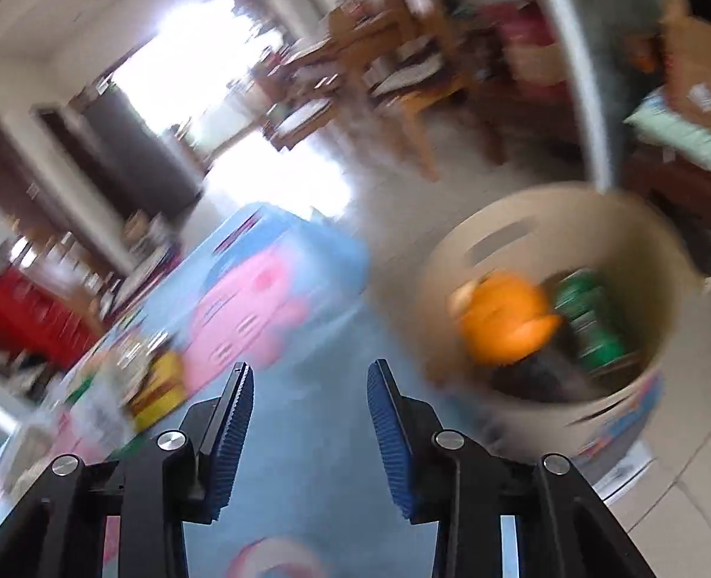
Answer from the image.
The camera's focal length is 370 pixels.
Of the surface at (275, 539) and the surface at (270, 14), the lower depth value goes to the surface at (275, 539).
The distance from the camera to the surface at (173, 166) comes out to 375.3 centimeters.
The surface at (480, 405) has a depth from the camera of 17.8 centimeters.
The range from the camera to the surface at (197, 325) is 35.5 centimeters.
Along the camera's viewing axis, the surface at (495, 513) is 5.5 centimeters out.
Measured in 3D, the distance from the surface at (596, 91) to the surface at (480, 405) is 82.7 centimeters.
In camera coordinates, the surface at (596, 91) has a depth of 60.9 centimeters.
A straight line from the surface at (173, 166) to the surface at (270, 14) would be 261.5 centimeters long.
